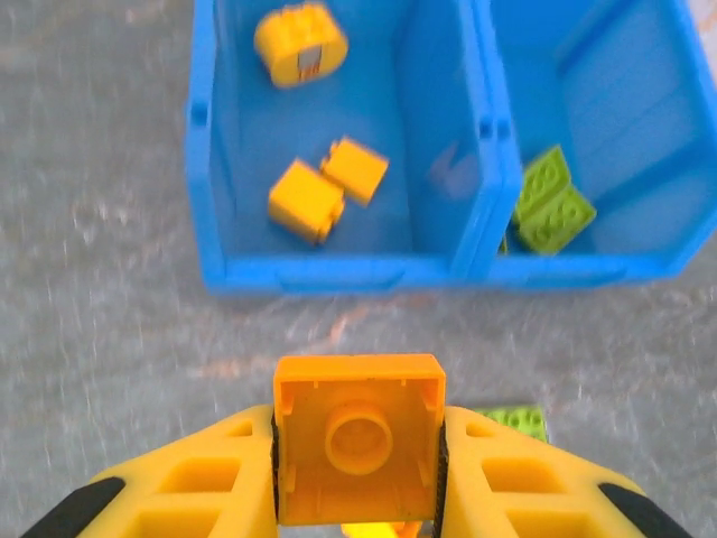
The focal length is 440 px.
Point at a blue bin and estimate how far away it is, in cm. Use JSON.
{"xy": [415, 94], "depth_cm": 31.7}
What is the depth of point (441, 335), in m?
0.31
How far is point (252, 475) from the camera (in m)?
0.06
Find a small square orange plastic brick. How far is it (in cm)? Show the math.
Pixel: (356, 168)
Opposite edges: (329, 157), (379, 184)
Span in pixels = √((379 - 329)² + (184 - 157)²) = 57 px
Real span ≈ 4.1 cm
Distance = focal length · real span / span in pixels = 440 · 4.1 / 57 = 31.6 cm
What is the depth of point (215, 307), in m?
0.29
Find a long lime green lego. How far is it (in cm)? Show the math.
Pixel: (566, 215)
Opposite edges: (542, 208), (572, 240)
Span in pixels = √((572 - 542)² + (240 - 208)²) = 44 px
Real span ≈ 3.3 cm
Distance = focal length · real span / span in pixels = 440 · 3.3 / 44 = 33.0 cm
